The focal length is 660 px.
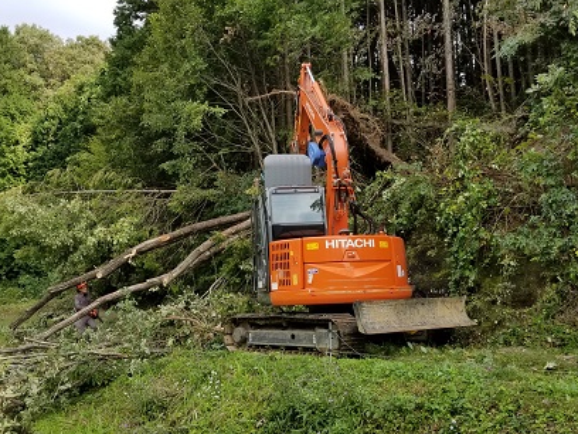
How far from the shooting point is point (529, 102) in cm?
1376

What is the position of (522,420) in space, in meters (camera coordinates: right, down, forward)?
(1.78, 1.55, 5.11)

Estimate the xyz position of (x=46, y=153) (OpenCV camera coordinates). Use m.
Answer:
(-12.47, -3.24, 33.72)

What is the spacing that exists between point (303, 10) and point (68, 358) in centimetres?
997

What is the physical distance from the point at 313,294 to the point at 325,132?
254 centimetres

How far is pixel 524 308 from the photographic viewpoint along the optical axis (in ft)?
30.9

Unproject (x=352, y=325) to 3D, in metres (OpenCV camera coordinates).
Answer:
(0.77, 1.33, 8.18)

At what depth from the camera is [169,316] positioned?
416 inches

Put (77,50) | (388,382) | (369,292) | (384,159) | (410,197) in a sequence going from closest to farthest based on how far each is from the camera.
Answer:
(388,382)
(369,292)
(410,197)
(384,159)
(77,50)

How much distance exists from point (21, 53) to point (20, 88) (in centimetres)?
611

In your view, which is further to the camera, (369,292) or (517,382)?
(369,292)

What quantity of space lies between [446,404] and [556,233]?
4.44m

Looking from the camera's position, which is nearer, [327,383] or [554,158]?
[327,383]

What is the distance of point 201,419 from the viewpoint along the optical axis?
290 inches

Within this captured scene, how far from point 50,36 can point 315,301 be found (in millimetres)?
55443

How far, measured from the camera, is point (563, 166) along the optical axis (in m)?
9.57

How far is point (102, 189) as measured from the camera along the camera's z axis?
1710 cm

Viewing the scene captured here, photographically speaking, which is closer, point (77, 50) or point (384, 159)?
point (384, 159)

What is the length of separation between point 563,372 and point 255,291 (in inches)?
187

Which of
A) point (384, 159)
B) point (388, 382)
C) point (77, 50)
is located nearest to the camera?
point (388, 382)

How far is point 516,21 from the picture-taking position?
41.0 feet

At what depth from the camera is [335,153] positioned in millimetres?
9137

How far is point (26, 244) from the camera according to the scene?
18223mm
